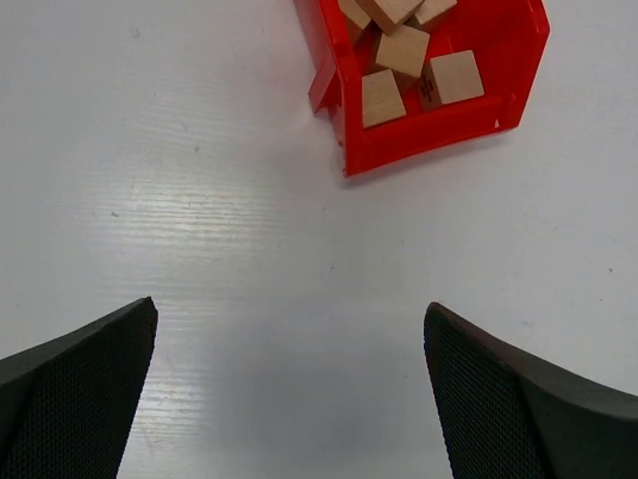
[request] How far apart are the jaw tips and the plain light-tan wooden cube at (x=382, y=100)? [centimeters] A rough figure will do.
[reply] roughly 18 cm
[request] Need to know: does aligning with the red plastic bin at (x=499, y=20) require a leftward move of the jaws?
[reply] no
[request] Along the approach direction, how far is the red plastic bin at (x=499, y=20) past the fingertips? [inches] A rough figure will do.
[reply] 8 in.
